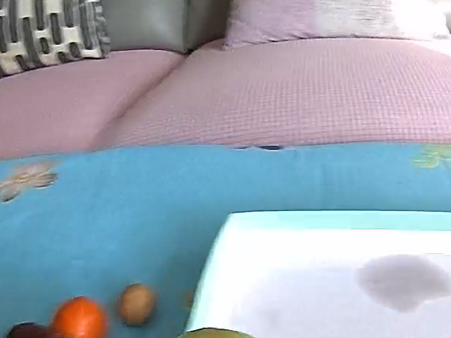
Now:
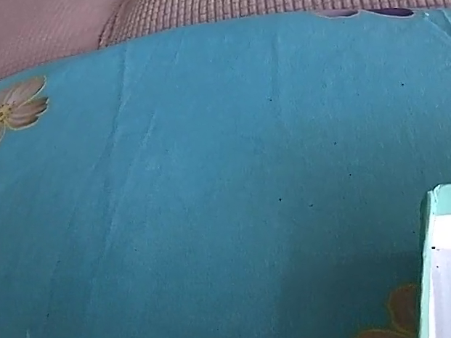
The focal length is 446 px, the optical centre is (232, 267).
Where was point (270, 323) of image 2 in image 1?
[158, 279]
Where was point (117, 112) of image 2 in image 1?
[100, 187]
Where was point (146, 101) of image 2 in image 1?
[117, 183]
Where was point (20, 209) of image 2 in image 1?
[34, 229]
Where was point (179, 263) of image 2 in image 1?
[120, 256]
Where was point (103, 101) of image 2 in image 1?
[92, 181]
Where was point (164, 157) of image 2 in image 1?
[122, 211]
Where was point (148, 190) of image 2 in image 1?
[111, 225]
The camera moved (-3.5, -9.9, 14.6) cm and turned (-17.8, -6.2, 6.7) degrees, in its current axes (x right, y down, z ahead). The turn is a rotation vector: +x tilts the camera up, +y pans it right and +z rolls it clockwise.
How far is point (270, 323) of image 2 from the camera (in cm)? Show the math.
Match in image 1: (158, 279)
Lens distortion: small
Corrected for the turn = (158, 279) rotated by (17.8, 6.2, -6.7) degrees = (199, 144)
Shift in y = 144 − 323 = -179 px
Pixels from centre = 144 − 267 = -123 px
Depth = (focal length × move down − pixels from centre × move ahead) ÷ shift = (446 × (-9.9) − (-123) × 14.6) ÷ (-179) = (-4415.4 − (-1795.8)) ÷ (-179) = -2619.6 ÷ (-179) = 14.6 cm
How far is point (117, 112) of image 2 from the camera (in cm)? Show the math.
Match in image 1: (100, 187)
Lens distortion: too large to triangulate
Depth ≈ 22.8 cm
